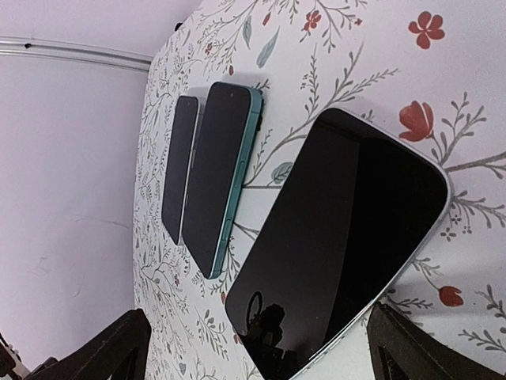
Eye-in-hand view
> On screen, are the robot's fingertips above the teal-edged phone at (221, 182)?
No
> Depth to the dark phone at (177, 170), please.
Approx. 25.9 centimetres
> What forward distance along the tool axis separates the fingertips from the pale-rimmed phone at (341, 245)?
Approx. 2.3 centimetres
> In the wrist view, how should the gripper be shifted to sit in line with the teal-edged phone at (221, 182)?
2.3 centimetres to the left / 1.3 centimetres up
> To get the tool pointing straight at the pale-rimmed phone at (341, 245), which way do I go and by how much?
3.4 centimetres to the right / 2.1 centimetres up
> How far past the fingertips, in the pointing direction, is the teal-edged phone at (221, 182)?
Approx. 10.6 centimetres
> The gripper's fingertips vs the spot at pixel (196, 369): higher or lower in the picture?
Higher
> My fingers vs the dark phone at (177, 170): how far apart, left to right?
7.7 centimetres to the left
